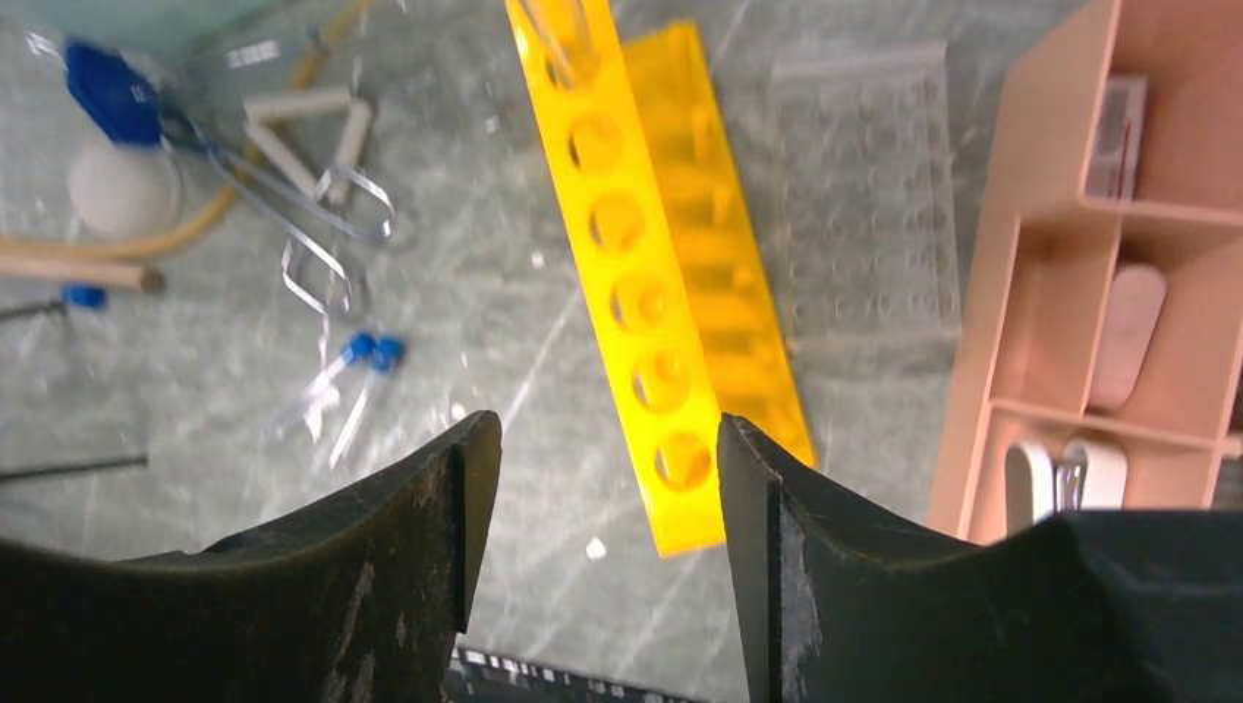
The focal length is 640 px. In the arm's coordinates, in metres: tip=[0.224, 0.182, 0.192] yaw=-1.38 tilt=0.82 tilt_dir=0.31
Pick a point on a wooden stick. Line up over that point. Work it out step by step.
Wooden stick: at (110, 274)
Where the gripper would land: (654, 382)
Gap right in the image ≈ -0.323 m
Gap up in the image ≈ 0.050 m
Image right, in the arm's axes = (cos(yaw), sin(yaw)) = (cos(-1.38), sin(-1.38)) = (0.190, -0.982)
Image up, in the arm's axes = (-sin(yaw), cos(yaw)) = (0.982, 0.190)
Move = gap right × image right + gap up × image up = -0.323 × (0.190, -0.982) + 0.050 × (0.982, 0.190) = (-0.012, 0.327) m
New position = tip + move = (0.224, 0.182) + (-0.012, 0.327) = (0.212, 0.509) m
Distance to move = √((-0.012)² + 0.327²) = 0.327 m
Lined up before moving (within 0.02 m)? 0.327 ≥ 0.02, so no
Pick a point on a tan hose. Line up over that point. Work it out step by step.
Tan hose: at (153, 248)
Where the gripper would land: (654, 382)
Gap right in the image ≈ -0.301 m
Gap up in the image ≈ 0.065 m
Image right, in the arm's axes = (cos(yaw), sin(yaw)) = (cos(-1.38), sin(-1.38)) = (0.190, -0.982)
Image up, in the arm's axes = (-sin(yaw), cos(yaw)) = (0.982, 0.190)
Move = gap right × image right + gap up × image up = -0.301 × (0.190, -0.982) + 0.065 × (0.982, 0.190) = (0.007, 0.308) m
New position = tip + move = (0.224, 0.182) + (0.007, 0.308) = (0.231, 0.490) m
Distance to move = √(0.007² + 0.308²) = 0.308 m
Lined up before moving (within 0.02 m)? 0.308 ≥ 0.02, so no
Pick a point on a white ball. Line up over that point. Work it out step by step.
White ball: at (122, 176)
Where the gripper would land: (654, 382)
Gap right in the image ≈ -0.315 m
Gap up in the image ≈ 0.107 m
Image right, in the arm's axes = (cos(yaw), sin(yaw)) = (cos(-1.38), sin(-1.38)) = (0.190, -0.982)
Image up, in the arm's axes = (-sin(yaw), cos(yaw)) = (0.982, 0.190)
Move = gap right × image right + gap up × image up = -0.315 × (0.190, -0.982) + 0.107 × (0.982, 0.190) = (0.045, 0.330) m
New position = tip + move = (0.224, 0.182) + (0.045, 0.330) = (0.269, 0.512) m
Distance to move = √(0.045² + 0.330²) = 0.333 m
Lined up before moving (within 0.02 m)? 0.333 ≥ 0.02, so no
